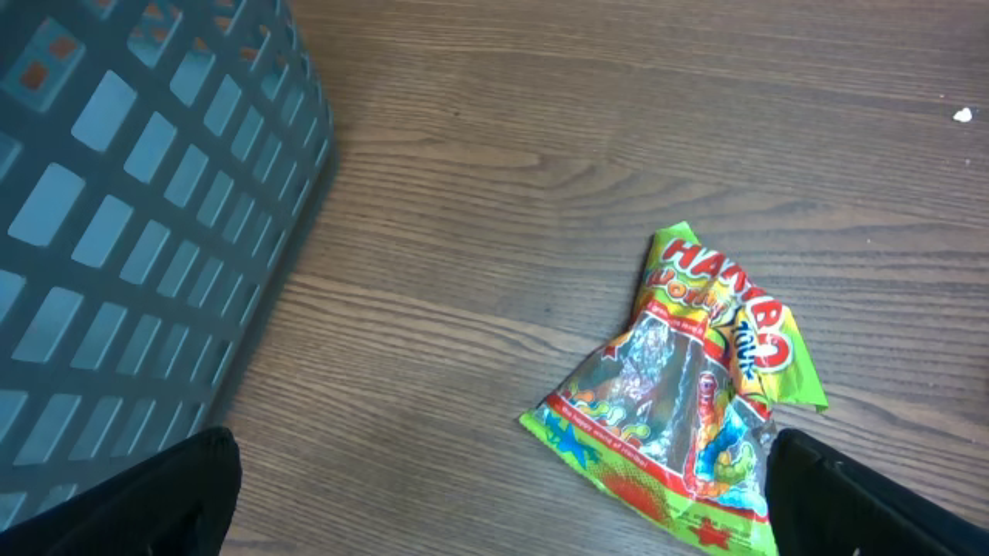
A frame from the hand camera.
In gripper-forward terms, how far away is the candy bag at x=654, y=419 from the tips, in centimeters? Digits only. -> 13.6
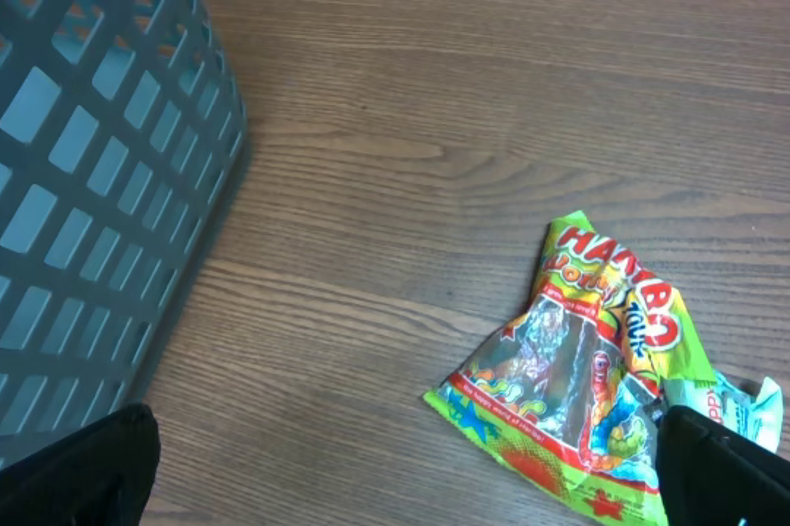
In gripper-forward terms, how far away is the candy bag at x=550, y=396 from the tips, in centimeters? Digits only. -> 13.6
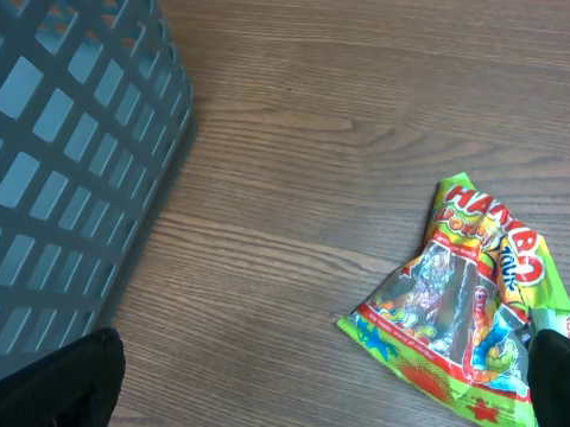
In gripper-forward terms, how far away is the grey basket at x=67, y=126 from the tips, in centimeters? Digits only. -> 13.3
